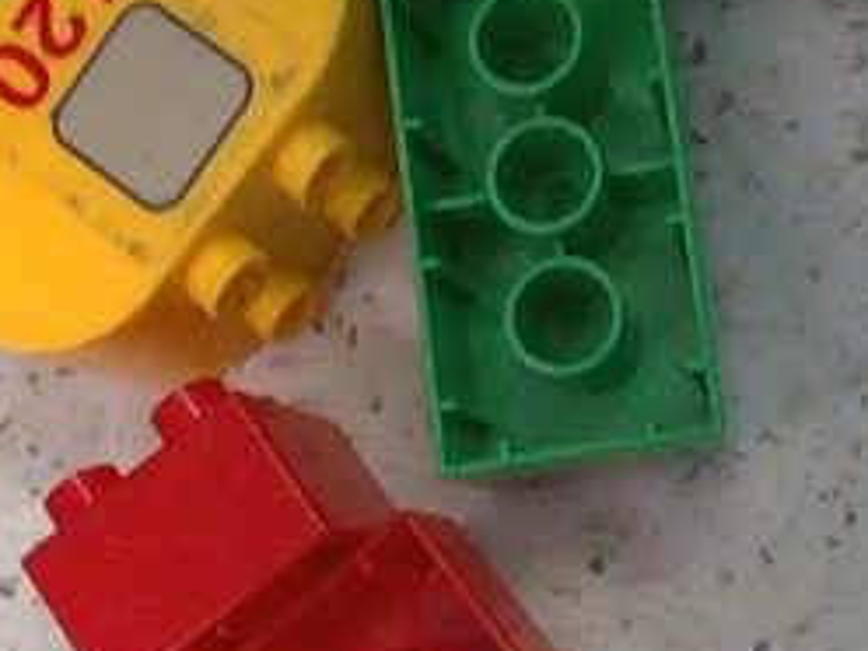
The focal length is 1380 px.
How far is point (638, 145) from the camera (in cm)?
16.5
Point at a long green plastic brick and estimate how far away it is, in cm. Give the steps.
Pixel: (526, 26)
Edge pixels: (407, 196), (684, 156)
Span in the image = sqrt((684 - 407)^2 + (196 - 156)^2) = 280 px
True span ≈ 3.1 cm
Depth = focal length * true span / span in the image = 1380 * 3.1 / 280 = 15.3 cm
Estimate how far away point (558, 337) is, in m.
0.16
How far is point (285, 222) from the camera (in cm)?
15.9
